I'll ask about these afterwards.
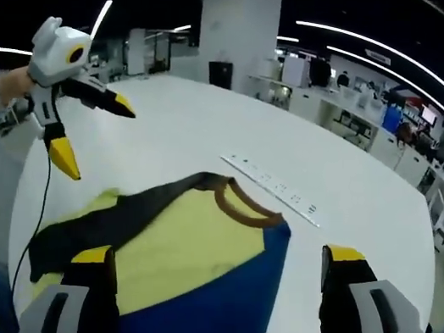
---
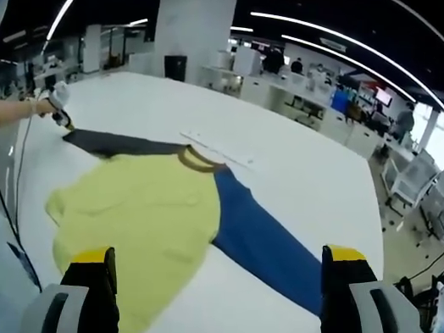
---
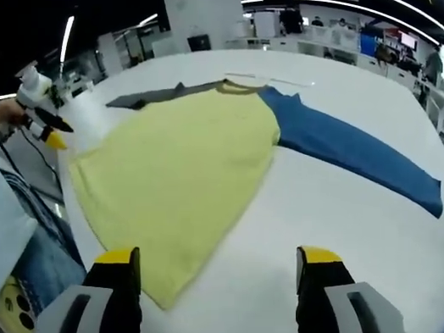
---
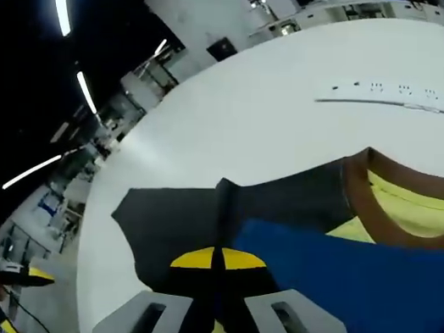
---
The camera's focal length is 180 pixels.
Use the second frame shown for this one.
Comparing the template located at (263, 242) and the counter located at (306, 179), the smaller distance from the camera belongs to the template.
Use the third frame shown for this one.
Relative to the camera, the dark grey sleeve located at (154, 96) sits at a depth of 19.3 inches.
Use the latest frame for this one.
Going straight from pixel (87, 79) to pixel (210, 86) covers 177.6 inches.
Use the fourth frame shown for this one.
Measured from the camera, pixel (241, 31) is 84.1 inches away.
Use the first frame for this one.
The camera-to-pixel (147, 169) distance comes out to 15.2 inches.
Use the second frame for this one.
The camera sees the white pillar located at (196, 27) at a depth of 90.5 inches.
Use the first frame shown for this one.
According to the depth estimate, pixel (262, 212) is 12.3 inches from the camera.
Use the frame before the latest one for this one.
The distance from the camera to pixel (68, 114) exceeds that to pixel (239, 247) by 23.1 inches.
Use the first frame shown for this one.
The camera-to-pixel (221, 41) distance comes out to 99.2 inches.
